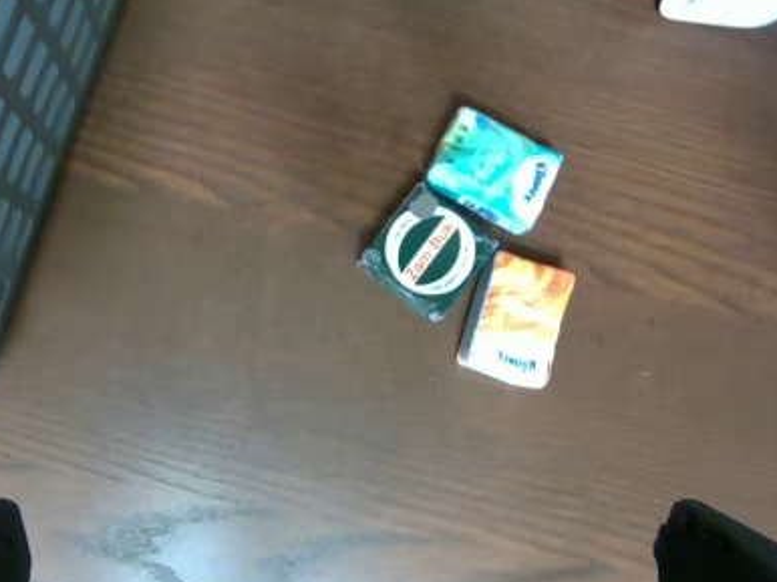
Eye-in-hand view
Please tell me the depth of the pale mint soft plastic packet at (496, 170) as seen from the camera. I need it in inches. Just the number.
Answer: 15.8
width check, the pale mint soft plastic packet at (496, 170) vs 1 inch: is it wider
Yes or no?
Answer: Yes.
Can I get the width of the green packet at (423, 258) (inches)? Just the number.
Answer: 2.5
How far does the green packet at (423, 258) lie from the point of view of this shot (inches)? Just the number.
Answer: 15.8
